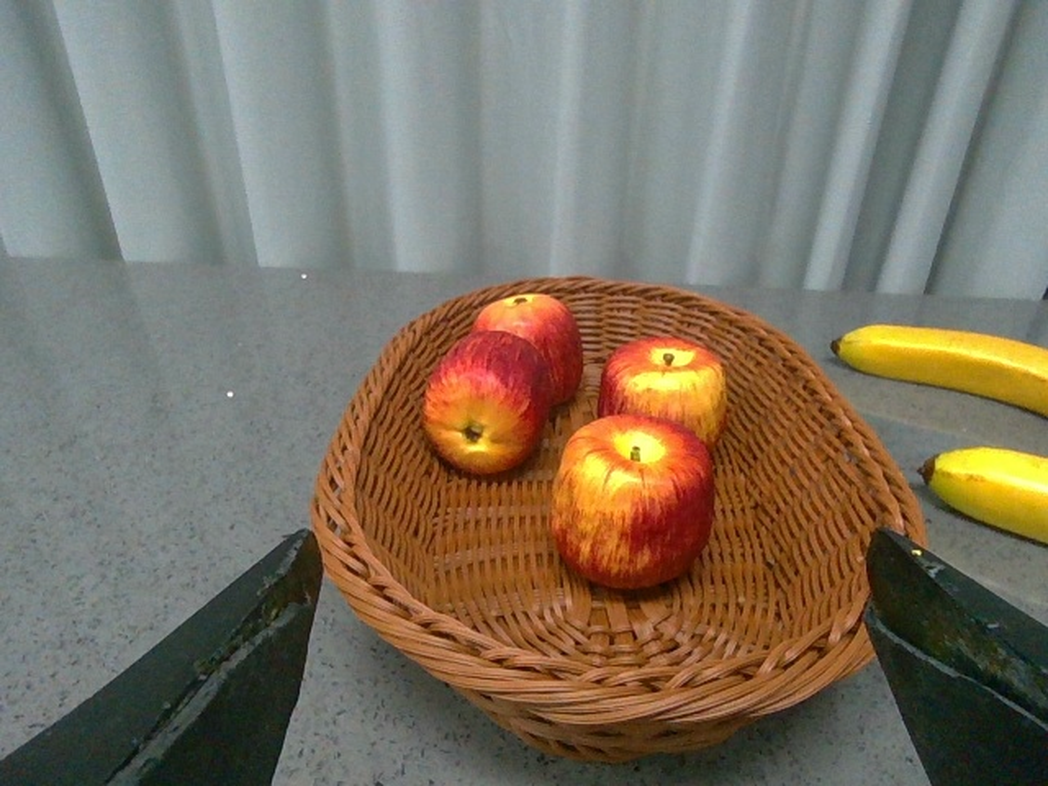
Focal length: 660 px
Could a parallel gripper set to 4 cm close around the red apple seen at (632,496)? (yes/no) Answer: no
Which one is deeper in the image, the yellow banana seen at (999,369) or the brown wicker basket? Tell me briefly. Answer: The farther one is the yellow banana.
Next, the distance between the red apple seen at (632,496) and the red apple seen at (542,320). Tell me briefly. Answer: Just about 15.7 cm.
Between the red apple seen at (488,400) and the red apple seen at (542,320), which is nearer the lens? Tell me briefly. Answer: Going with the red apple seen at (488,400).
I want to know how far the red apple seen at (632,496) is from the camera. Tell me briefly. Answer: It's roughly 24.6 cm from the lens.
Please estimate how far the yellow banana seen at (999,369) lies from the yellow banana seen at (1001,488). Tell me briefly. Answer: My estimate is 16.1 cm.
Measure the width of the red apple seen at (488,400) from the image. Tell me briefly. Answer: About 6.3 cm, judging by the image.
